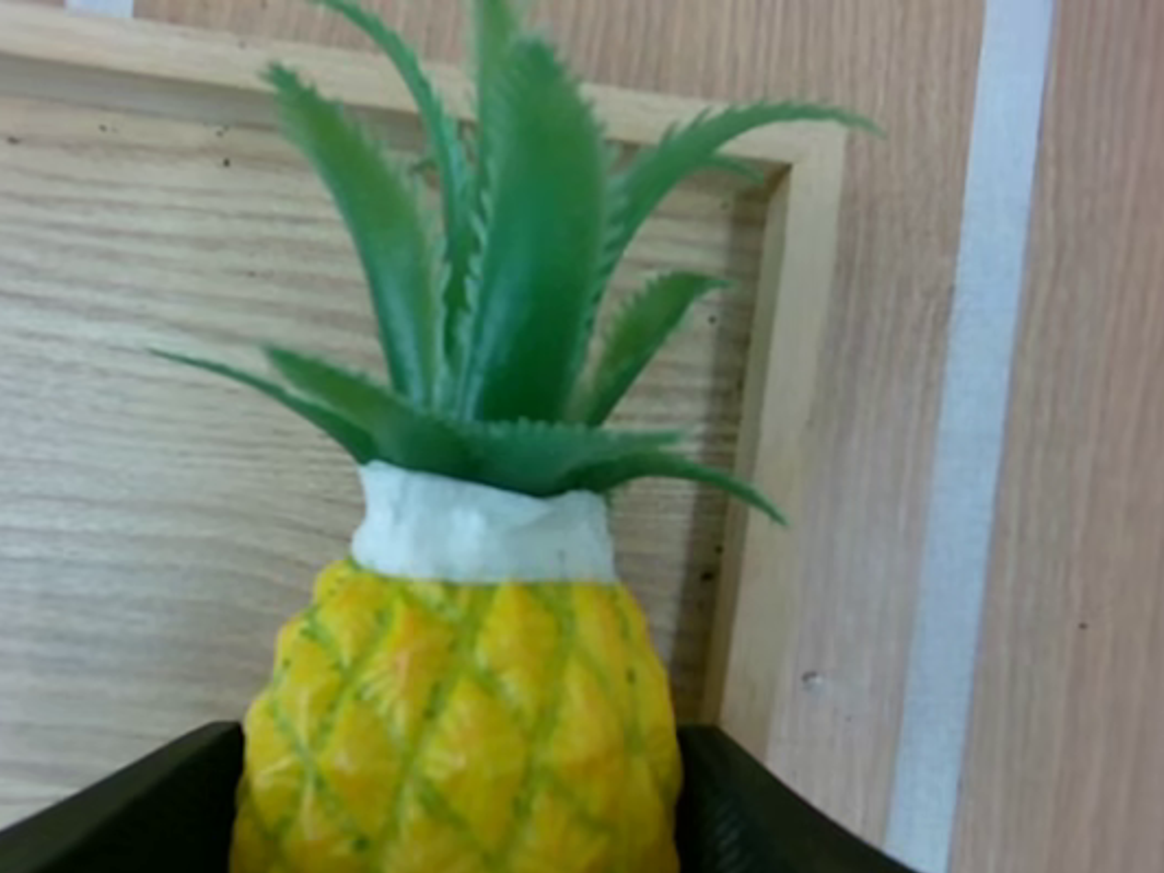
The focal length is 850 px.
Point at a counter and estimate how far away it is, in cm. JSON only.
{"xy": [1134, 548], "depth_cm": 15.1}
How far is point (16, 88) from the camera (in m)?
0.14
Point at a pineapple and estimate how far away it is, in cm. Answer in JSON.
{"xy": [456, 766], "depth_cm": 8.5}
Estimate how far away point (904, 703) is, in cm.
15.2
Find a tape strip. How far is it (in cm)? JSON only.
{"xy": [974, 438], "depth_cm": 15.0}
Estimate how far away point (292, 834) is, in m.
0.09
